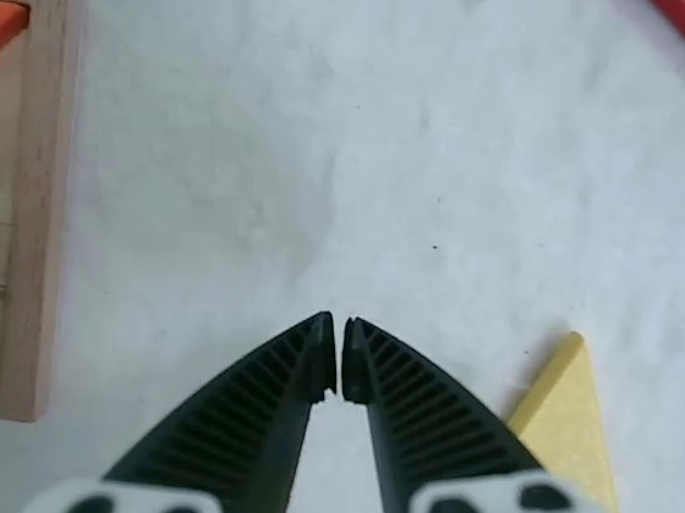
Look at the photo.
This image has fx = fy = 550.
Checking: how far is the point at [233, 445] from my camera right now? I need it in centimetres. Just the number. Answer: 8.8
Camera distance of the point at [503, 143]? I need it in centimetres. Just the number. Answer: 15.5
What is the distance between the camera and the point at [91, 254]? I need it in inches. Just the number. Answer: 6.3
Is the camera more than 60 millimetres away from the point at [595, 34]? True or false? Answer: true
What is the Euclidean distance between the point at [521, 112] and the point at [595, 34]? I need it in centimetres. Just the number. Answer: 2.8
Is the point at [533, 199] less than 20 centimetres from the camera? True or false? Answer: true
